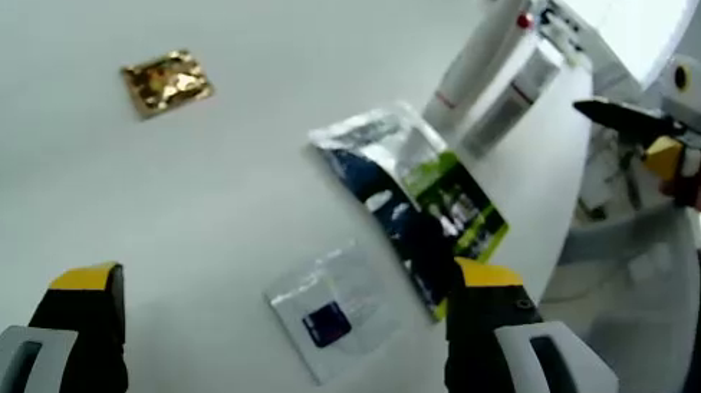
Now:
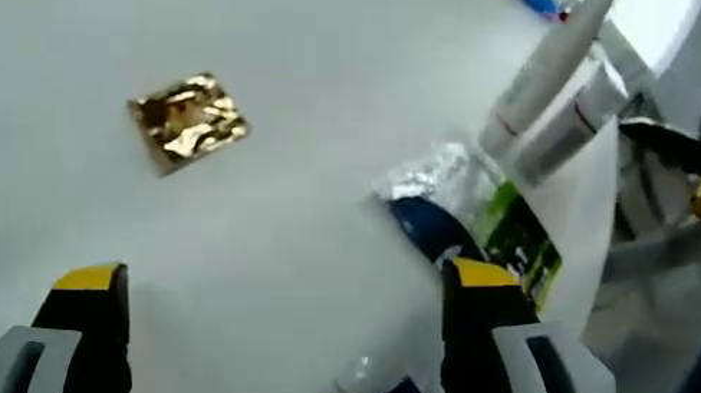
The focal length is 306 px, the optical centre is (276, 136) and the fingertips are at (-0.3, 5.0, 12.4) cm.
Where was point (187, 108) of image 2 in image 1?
[165, 73]
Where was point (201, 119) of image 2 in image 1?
[176, 82]
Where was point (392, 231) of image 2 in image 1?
[326, 175]
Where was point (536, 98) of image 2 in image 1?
[469, 73]
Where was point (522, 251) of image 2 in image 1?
[459, 210]
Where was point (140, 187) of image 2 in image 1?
[122, 130]
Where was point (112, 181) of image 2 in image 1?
[101, 124]
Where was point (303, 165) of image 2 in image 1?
[255, 119]
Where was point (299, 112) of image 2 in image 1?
[257, 81]
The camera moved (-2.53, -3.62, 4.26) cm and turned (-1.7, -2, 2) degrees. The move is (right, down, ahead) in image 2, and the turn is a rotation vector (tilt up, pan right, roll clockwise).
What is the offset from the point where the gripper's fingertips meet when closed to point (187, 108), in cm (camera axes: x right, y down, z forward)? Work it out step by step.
In image 1: (165, 73)
Lens distortion: too large to triangulate
Estimated depth ≈ 19.1 cm
Right of the camera ≈ -5.8 cm
Down from the camera ≈ -1.8 cm
Offset = (right, down, depth) - fingertips = (-5.8, -1.8, 19.1) - (-0.3, 5.0, 12.4) = (-5.5, -6.8, 6.7) cm
Is that point where the fingertips would close? no
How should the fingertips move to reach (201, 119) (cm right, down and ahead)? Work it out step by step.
In image 1: (176, 82)
Lens distortion: too large to triangulate
Estimated depth ≈ 18.8 cm
Right of the camera = (x - centre x) · depth / focal length = (201 - 276) · 18.8 / 306 = -4.6 cm
Down from the camera = (y - centre y) · depth / focal length = (119 - 136) · 18.8 / 306 = -1.0 cm
Offset = (right, down, depth) - fingertips = (-4.6, -1.0, 18.8) - (-0.3, 5.0, 12.4) = (-4.3, -6.0, 6.4) cm
Is that point where the fingertips would close? no
